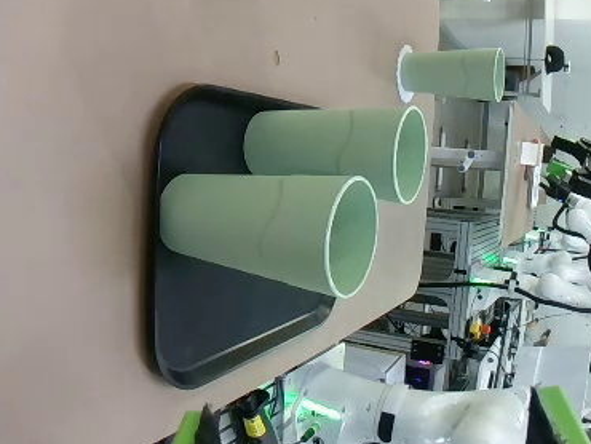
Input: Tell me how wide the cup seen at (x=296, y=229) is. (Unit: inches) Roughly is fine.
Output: The cup seen at (x=296, y=229): about 3 in.
